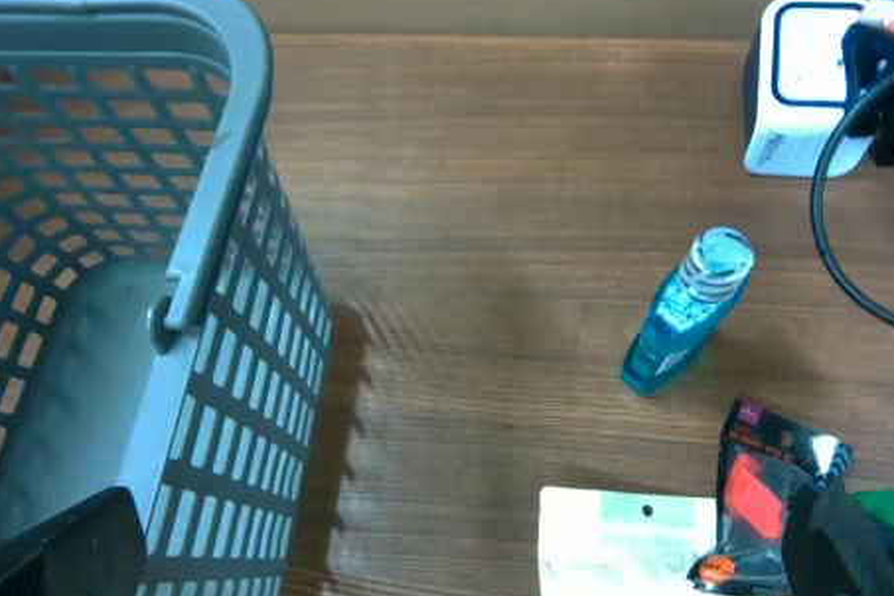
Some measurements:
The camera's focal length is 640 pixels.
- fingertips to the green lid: 36.3 centimeters.
